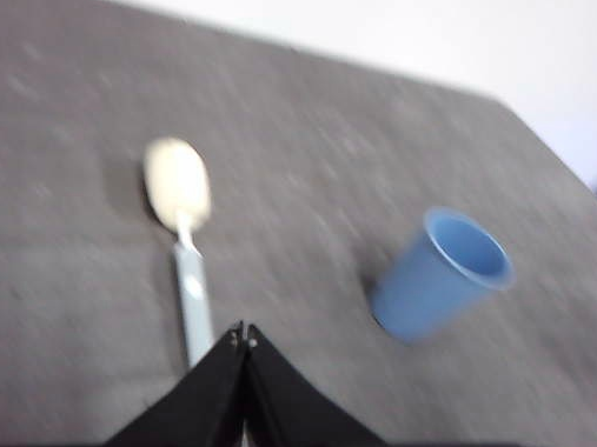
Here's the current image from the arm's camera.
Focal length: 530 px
If the cup located at 443,275 were knocked straight sideways toward the farther of the photo's left and right edges, which edge would it head for, left or right? Return JSON.
Answer:
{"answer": "left"}
Which would be the incorrect pick if the instruction was 'take the one on the left in this view', the brush located at 184,240 or the cup located at 443,275? Return JSON.
Answer:
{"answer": "the cup"}
